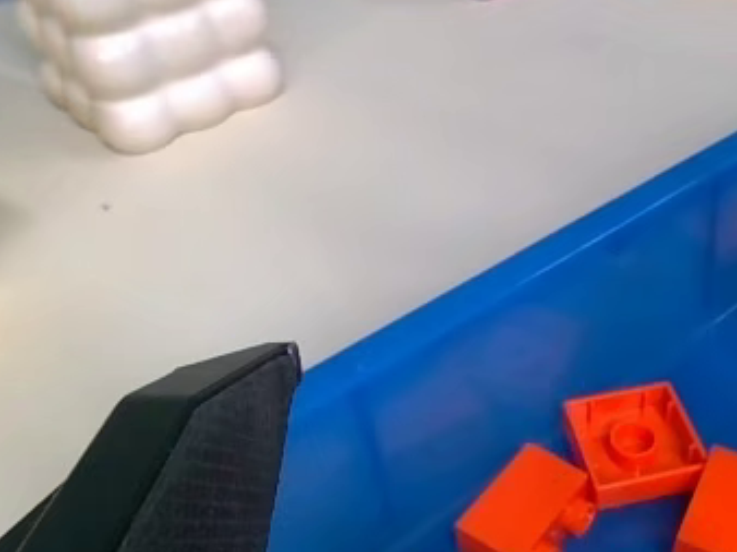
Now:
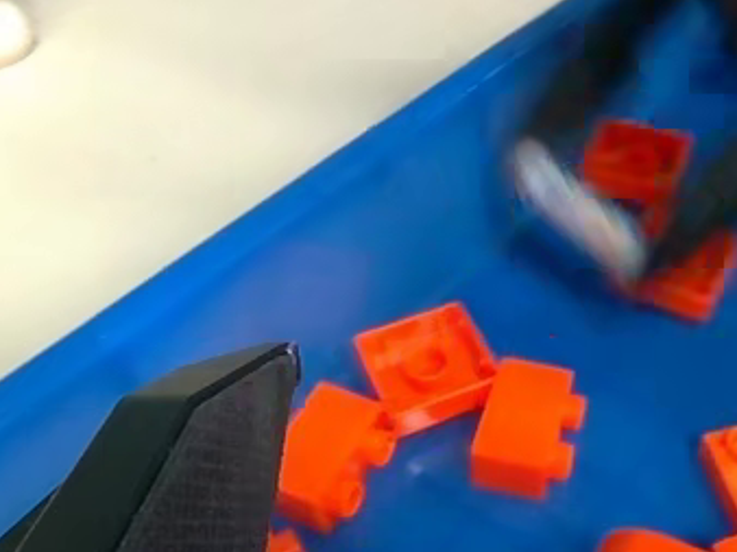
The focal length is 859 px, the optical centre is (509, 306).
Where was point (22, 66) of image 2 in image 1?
[270, 108]
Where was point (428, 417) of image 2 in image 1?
[631, 494]
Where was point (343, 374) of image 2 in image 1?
[550, 437]
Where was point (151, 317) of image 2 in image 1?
[398, 358]
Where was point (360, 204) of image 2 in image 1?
[595, 275]
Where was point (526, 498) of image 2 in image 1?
out of view
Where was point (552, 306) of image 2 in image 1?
out of view
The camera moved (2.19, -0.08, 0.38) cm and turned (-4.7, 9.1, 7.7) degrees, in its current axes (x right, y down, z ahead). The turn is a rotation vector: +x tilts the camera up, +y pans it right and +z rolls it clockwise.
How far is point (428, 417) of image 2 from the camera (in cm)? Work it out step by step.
In image 1: (631, 494)
Lens distortion: small
With the camera's turn undone = (631, 494) rotated by (4.7, -9.1, -7.7) degrees = (512, 411)
Shift in x = 512 − 428 = 84 px
Pixels from centre = 512 − 509 = 3 px
Depth = (focal length × move right − pixels from centre × move ahead) ÷ shift = (859 × 2.19 − 3 × 0.38) ÷ 84 = (1881.21 − 1.14) ÷ 84 = 1880.07 ÷ 84 = 22.4 cm
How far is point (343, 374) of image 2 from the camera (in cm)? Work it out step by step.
In image 1: (550, 437)
Lens distortion: small
With the camera's turn undone = (550, 437) rotated by (4.7, -9.1, -7.7) degrees = (426, 369)
Shift in x = 426 − 343 = 83 px
Pixels from centre = 426 − 509 = -83 px
Depth = (focal length × move right − pixels from centre × move ahead) ÷ shift = (859 × 2.19 − (-83) × 0.38) ÷ 83 = (1881.21 − (-31.54)) ÷ 83 = 1912.75 ÷ 83 = 23.0 cm
